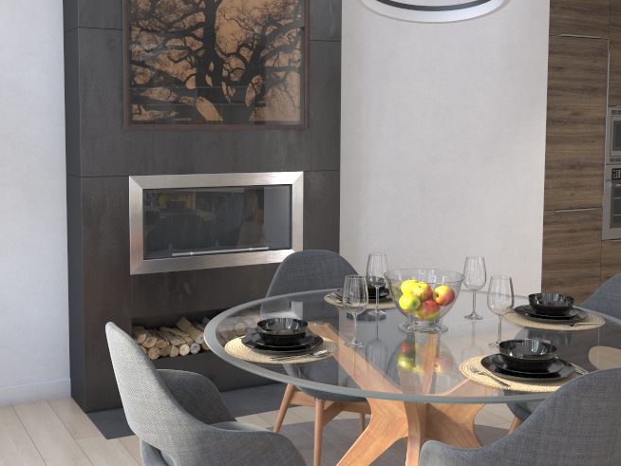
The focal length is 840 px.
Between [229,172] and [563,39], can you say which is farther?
[563,39]

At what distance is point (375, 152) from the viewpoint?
5347 mm

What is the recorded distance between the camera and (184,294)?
14.7ft

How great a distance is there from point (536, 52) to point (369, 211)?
1.74m

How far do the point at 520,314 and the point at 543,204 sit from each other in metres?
3.22

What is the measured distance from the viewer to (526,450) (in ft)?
6.84

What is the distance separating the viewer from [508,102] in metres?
5.83

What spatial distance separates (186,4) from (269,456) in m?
2.67

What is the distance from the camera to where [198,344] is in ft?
15.2

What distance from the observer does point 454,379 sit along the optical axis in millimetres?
2359

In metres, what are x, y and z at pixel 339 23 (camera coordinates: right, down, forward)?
(0.16, -1.19, 4.74)

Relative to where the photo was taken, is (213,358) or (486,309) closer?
(486,309)

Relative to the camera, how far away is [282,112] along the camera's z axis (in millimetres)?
4618

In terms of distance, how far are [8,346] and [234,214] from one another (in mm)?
1365

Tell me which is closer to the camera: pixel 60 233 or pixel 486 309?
pixel 486 309

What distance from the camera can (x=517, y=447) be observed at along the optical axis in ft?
6.84

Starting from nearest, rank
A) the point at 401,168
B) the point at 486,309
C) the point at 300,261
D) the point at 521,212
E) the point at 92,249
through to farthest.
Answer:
the point at 486,309, the point at 300,261, the point at 92,249, the point at 401,168, the point at 521,212

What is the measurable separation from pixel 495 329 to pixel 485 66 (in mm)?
3185

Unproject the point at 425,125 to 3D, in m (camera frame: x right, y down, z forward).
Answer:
(0.76, -0.70, 5.51)

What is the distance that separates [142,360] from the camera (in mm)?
2295

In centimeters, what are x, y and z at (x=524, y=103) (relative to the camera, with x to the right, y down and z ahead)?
(150, -91, 590)

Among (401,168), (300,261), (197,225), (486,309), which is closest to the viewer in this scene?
(486,309)

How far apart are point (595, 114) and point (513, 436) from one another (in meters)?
4.68
